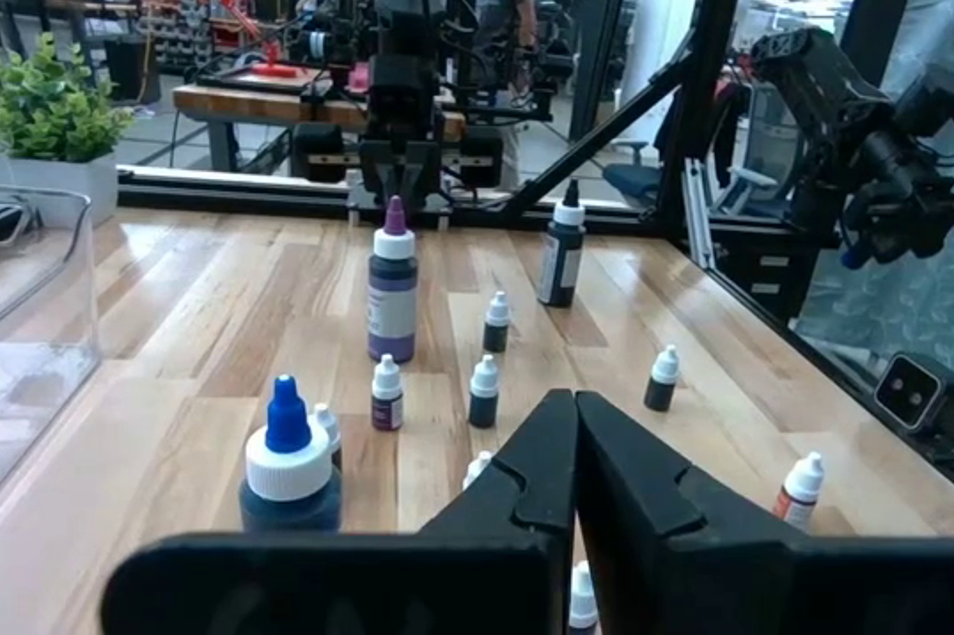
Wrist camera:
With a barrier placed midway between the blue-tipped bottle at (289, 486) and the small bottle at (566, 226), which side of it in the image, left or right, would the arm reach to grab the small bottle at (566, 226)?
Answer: Right
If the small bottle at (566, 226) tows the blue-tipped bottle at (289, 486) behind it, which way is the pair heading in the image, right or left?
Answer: Right
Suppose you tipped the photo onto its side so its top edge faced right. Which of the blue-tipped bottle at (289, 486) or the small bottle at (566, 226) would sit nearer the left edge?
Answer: The blue-tipped bottle
